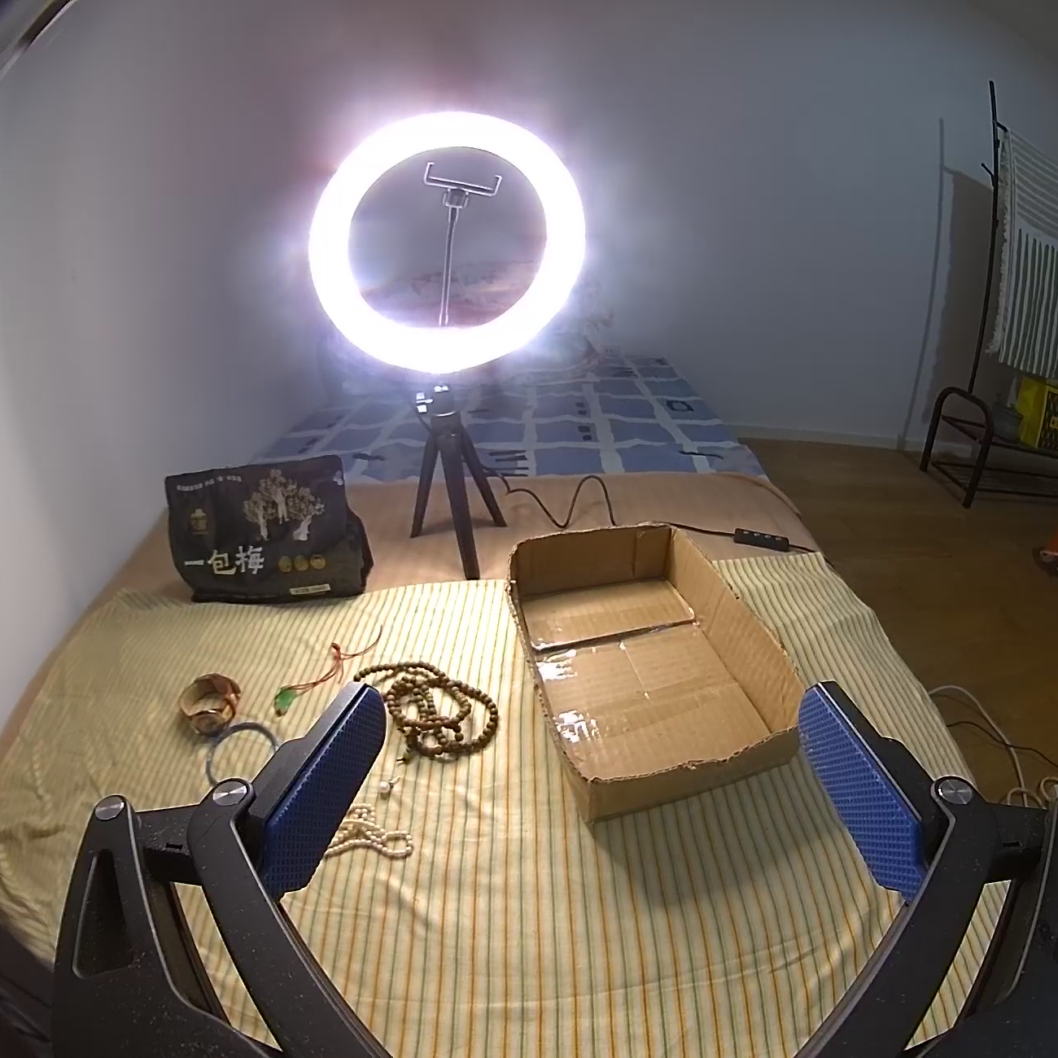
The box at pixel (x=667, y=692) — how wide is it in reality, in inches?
7.2
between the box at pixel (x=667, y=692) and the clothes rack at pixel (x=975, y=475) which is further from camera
clothes rack
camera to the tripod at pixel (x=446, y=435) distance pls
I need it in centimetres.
49.4
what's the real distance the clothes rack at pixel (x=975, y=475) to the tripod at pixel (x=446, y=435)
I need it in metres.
1.736
